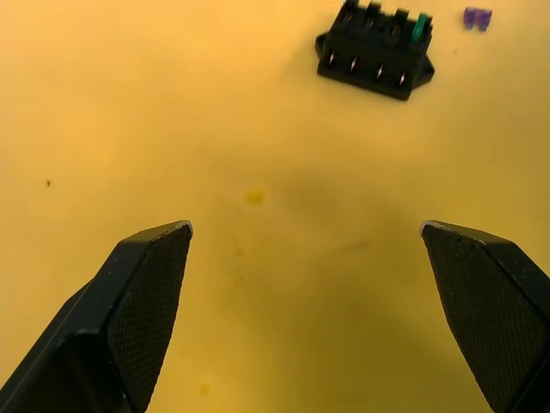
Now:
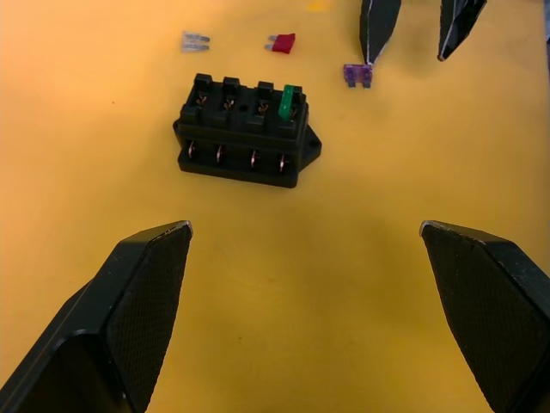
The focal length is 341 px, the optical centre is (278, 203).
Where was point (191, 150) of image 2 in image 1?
[332, 57]
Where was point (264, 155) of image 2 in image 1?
[389, 69]
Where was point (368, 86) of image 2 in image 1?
[483, 30]
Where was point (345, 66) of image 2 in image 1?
[467, 9]
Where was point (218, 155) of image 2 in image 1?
[353, 64]
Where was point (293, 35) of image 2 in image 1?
out of view
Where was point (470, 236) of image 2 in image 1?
on the gripper
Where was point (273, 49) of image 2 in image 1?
out of view
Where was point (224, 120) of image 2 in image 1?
[366, 35]
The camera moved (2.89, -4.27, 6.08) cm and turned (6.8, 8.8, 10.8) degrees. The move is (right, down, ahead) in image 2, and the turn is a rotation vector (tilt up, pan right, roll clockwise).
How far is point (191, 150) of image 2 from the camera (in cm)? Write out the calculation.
In image 1: (332, 57)
Lens distortion: small
Without the rotation = (332, 57) rotated by (-6.8, -8.8, -10.8) degrees = (255, 101)
Shift in x = 255 - 191 = 64 px
Pixels from centre = 255 - 278 = -23 px
Depth = (focal length × move right - pixels from centre × move ahead) / shift = (341 × 2.89 - (-23) × 6.08) / 64 = (985.49 - (-139.84)) / 64 = 1125.33 / 64 = 17.6 cm
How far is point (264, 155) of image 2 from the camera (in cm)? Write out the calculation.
In image 1: (389, 69)
Lens distortion: small
Without the rotation = (389, 69) rotated by (-6.8, -8.8, -10.8) degrees = (309, 105)
Shift in y = 105 - 155 = -50 px
Pixels from centre = 105 - 203 = -98 px
Depth = (focal length × move down - pixels from centre × move ahead) / shift = (341 × (-4.27) - (-98) × 6.08) / (-50) = (-1456.07 - (-595.84)) / (-50) = -860.23 / (-50) = 17.2 cm
